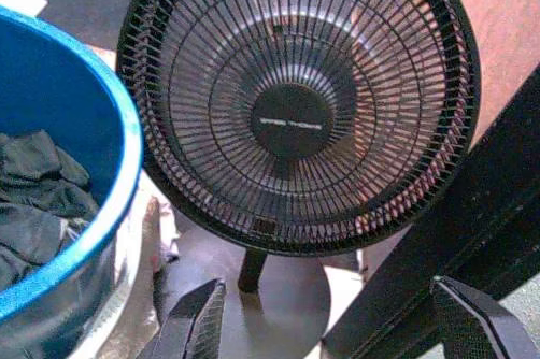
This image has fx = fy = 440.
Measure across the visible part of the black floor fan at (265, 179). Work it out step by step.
Real span ≈ 30.5 cm
Endpoints: (152, 179), (450, 179)
Span in pixels = 450 - 152 = 298 px
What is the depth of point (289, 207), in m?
0.484
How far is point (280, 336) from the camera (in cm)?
78.1
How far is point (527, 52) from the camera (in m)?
0.462
